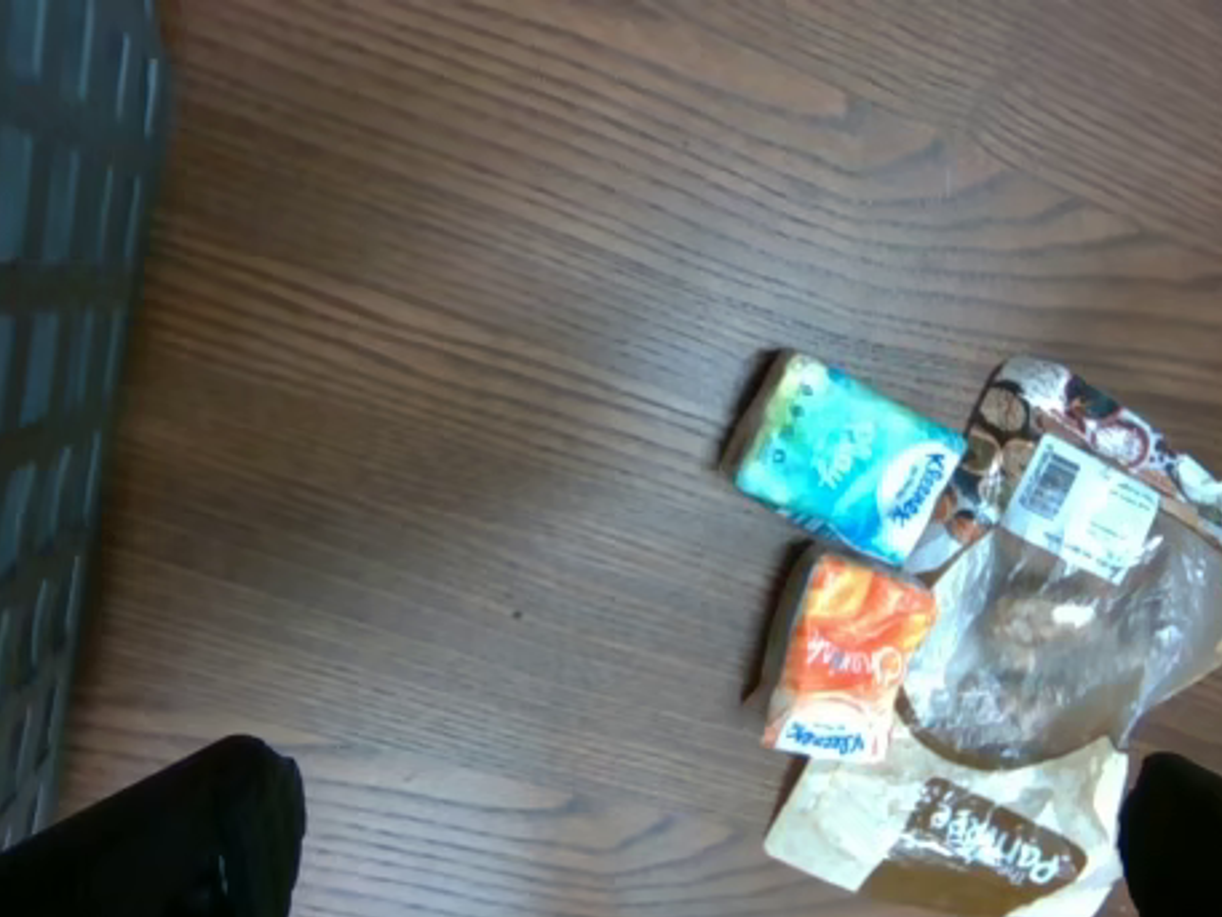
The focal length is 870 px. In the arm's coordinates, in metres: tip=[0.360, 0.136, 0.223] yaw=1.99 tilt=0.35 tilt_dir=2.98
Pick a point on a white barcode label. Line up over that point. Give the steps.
White barcode label: at (1084, 509)
Where the gripper would land: (580, 471)
Gap right in the picture ≈ 0.185 m
Gap up in the picture ≈ -0.012 m
Picture right, in the arm's axes = (cos(yaw), sin(yaw)) = (cos(1.99), sin(1.99)) = (-0.407, 0.913)
Picture up, in the arm's axes = (-sin(yaw), cos(yaw)) = (-0.913, -0.407)
Move = gap right · picture right + gap up · picture up = 0.185 · (-0.407, 0.913) + (-0.012) · (-0.913, -0.407) = (-0.064, 0.174) m
Target = tip + move = (0.360, 0.136) + (-0.064, 0.174) = (0.296, 0.310) m
Length of the move = √((-0.064)² + 0.174²) = 0.185 m
Lined up to begin with (within 0.02 m)? 0.185 ≥ 0.02, so no
